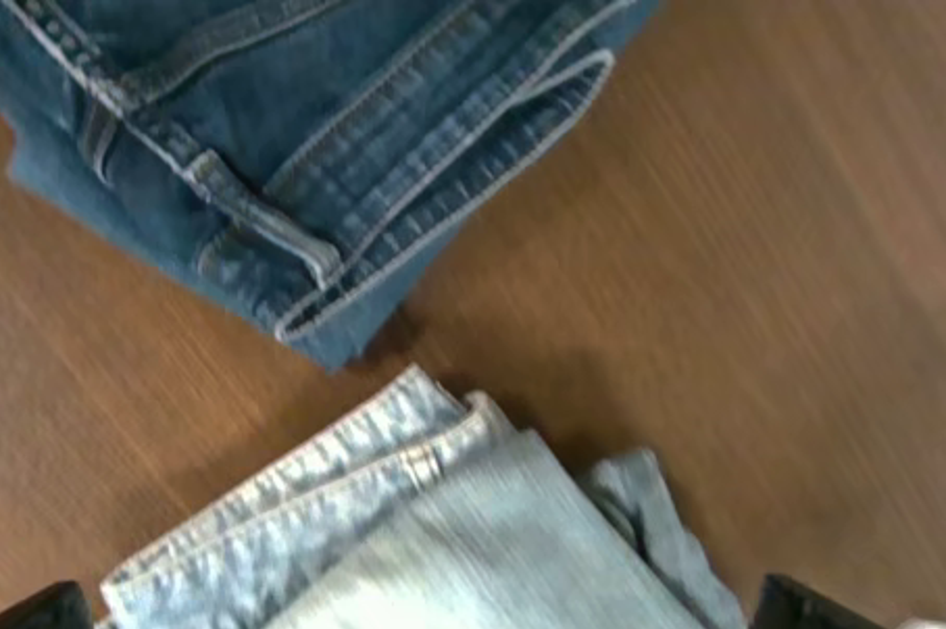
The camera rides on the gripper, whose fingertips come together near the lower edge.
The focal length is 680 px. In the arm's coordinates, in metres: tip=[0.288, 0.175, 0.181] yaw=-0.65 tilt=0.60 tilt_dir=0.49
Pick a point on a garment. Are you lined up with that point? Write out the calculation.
Garment: pixel (274, 138)
Spot straight below the gripper: (304, 499)
Gap right in the image ≈ -0.016 m
Gap up in the image ≈ 0.128 m
Image right, in the arm's axes = (cos(yaw), sin(yaw)) = (cos(-0.65), sin(-0.65)) = (0.796, -0.605)
Image up, in the arm's axes = (-sin(yaw), cos(yaw)) = (0.605, 0.796)
Move = gap right × image right + gap up × image up = -0.016 × (0.796, -0.605) + 0.128 × (0.605, 0.796) = (0.065, 0.112) m
Target = tip + move = (0.288, 0.175) + (0.065, 0.112) = (0.353, 0.287) m
Distance to move = √(0.065² + 0.112²) = 0.129 m
Lined up (within 0.02 m)? 0.129 ≥ 0.02, so no
